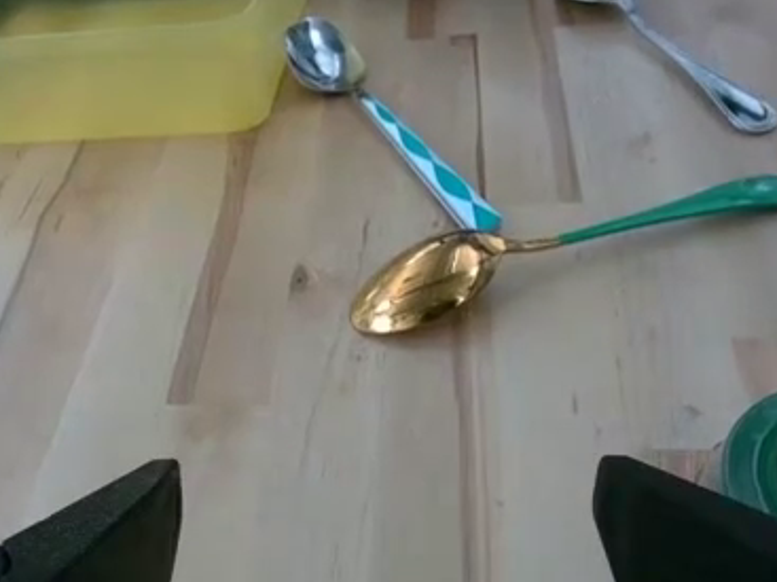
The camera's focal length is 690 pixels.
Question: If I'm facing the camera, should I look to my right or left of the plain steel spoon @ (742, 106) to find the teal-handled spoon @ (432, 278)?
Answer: right

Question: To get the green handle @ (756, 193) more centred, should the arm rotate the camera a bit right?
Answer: yes

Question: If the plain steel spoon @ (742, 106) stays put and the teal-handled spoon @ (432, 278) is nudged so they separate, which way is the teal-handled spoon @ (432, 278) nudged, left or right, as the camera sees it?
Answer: left

